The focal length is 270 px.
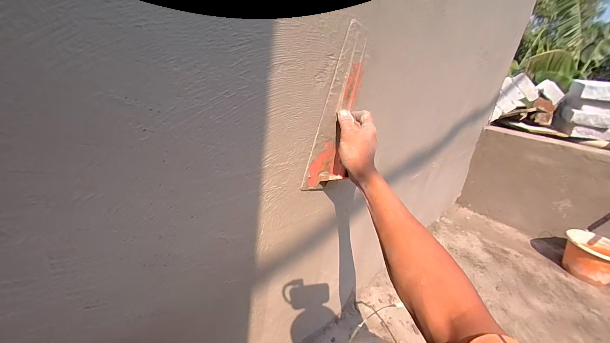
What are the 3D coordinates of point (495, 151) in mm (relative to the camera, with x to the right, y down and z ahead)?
(1053, -109, 1488)

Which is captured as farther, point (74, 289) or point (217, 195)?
point (217, 195)

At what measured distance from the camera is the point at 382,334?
82.3cm

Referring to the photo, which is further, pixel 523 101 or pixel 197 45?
pixel 523 101

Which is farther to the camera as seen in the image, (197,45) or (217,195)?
(217,195)

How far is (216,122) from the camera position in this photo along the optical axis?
32.5 cm

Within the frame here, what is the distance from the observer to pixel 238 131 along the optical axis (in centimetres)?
35.1

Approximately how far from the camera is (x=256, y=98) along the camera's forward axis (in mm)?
355

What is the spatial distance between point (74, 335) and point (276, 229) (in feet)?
0.938

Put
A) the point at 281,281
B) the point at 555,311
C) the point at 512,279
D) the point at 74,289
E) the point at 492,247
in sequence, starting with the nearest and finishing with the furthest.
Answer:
the point at 74,289, the point at 281,281, the point at 555,311, the point at 512,279, the point at 492,247

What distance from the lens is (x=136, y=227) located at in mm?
298

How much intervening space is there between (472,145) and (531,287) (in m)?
0.749

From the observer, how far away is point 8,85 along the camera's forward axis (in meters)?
0.195

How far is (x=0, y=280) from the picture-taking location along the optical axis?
226 millimetres

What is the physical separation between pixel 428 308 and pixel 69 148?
1.244 ft

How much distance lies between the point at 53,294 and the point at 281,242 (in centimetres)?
31.6

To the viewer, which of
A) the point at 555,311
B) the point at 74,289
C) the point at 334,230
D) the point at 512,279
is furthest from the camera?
the point at 512,279

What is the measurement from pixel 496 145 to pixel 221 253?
5.304ft

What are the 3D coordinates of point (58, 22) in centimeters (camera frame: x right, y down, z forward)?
(-18.4, -11.1, 20.1)

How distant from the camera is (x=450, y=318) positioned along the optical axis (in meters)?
0.271

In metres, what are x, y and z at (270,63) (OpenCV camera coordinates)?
(-0.046, -0.141, 0.352)

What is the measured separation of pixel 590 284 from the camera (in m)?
1.152

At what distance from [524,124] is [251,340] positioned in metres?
1.831
